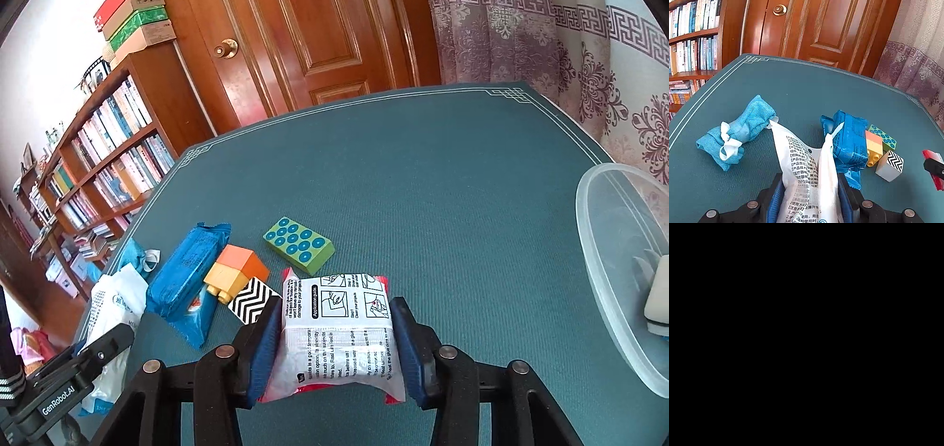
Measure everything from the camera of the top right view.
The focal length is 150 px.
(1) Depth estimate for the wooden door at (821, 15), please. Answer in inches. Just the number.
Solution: 27.3
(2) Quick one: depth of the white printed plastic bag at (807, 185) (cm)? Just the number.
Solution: 8.3
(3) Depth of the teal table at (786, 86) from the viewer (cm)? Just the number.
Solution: 32.5
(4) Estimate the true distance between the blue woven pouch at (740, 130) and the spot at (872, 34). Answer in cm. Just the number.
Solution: 90.8
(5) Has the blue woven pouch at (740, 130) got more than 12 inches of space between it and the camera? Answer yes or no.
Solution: No.
